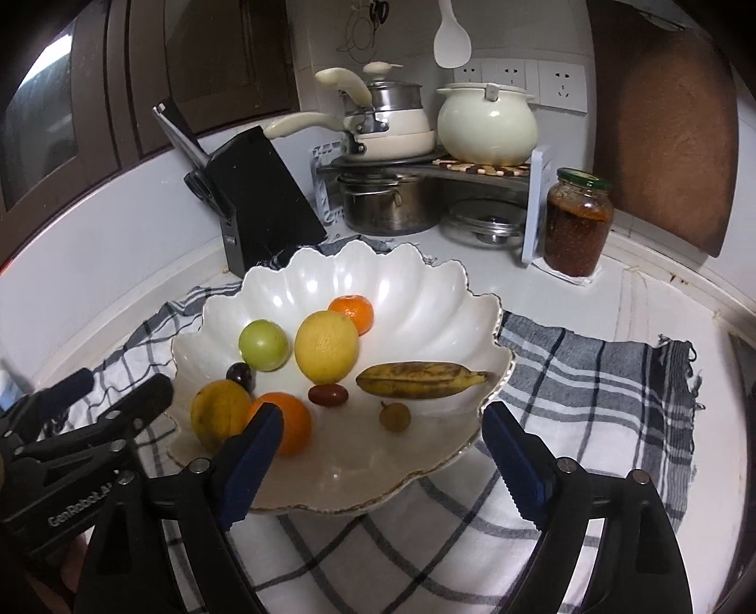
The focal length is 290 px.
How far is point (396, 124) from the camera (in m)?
0.386
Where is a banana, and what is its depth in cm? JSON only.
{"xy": [420, 380], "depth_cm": 20.5}
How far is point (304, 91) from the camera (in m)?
0.469
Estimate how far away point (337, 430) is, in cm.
21.6
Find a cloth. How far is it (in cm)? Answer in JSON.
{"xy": [591, 377], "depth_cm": 22.4}
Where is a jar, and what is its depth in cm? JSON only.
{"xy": [577, 222], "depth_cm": 30.1}
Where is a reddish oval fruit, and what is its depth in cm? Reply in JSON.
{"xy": [327, 394], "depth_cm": 22.4}
